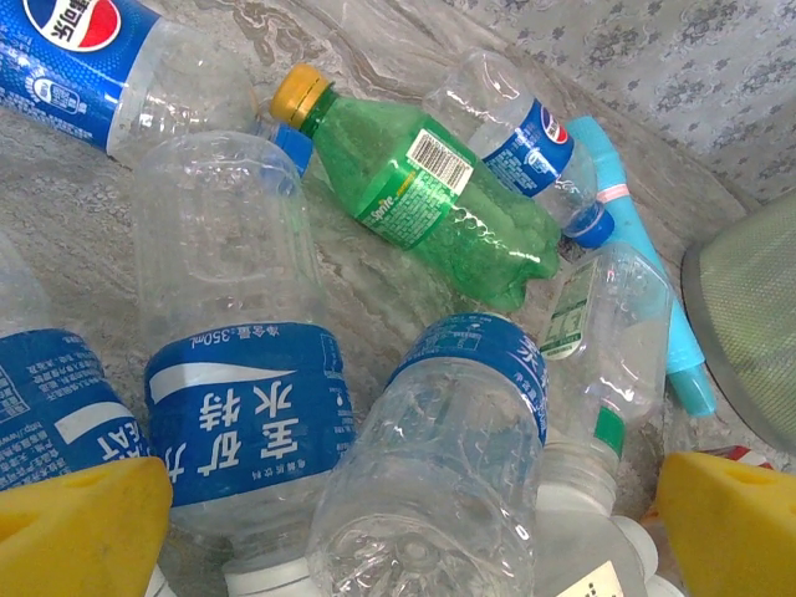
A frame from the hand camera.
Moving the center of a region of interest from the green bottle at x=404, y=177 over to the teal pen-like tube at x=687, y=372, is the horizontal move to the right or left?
Right
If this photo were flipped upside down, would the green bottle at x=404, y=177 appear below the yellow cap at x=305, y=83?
No
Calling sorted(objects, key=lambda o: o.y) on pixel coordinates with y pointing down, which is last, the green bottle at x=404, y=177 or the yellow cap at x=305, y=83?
The green bottle
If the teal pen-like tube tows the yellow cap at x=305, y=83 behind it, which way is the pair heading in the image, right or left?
Right
